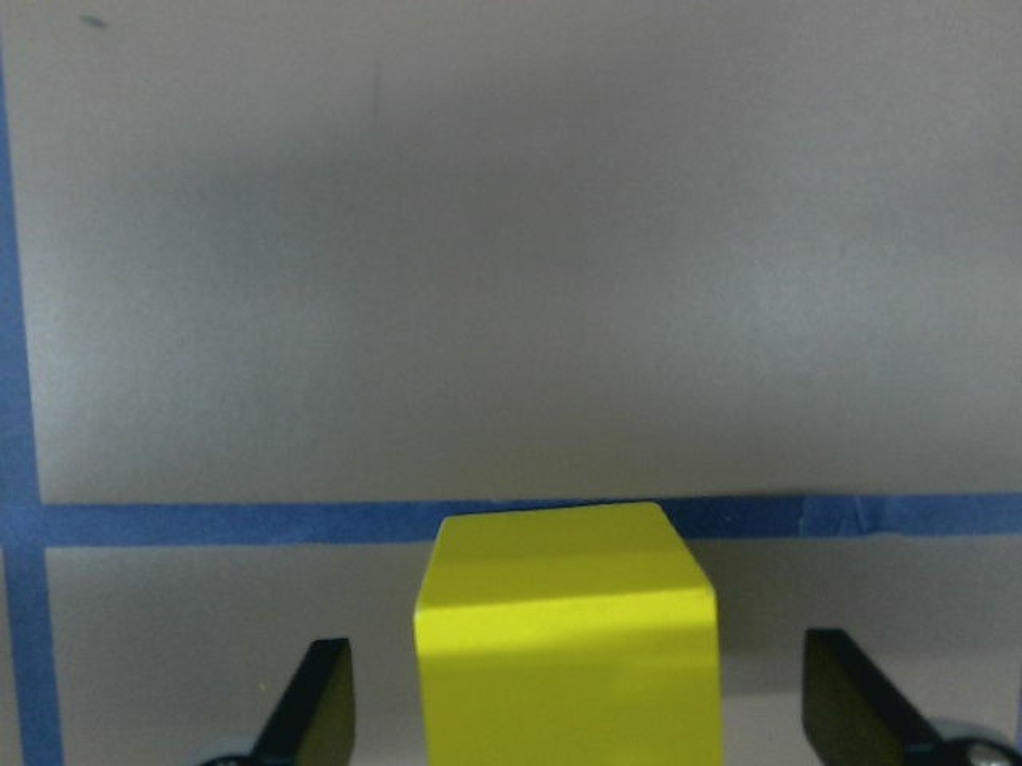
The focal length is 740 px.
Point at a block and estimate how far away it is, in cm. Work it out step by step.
Pixel: (566, 623)
Endpoints: (415, 634), (716, 634)
Apparent span = 716 − 415 = 301 px
Physical span ≈ 4.8 cm
Depth = focal length × physical span / apparent span = 740 × 4.8 / 301 = 11.8 cm
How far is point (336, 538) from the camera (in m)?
0.173
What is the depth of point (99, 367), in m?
0.169
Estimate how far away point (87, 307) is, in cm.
16.7
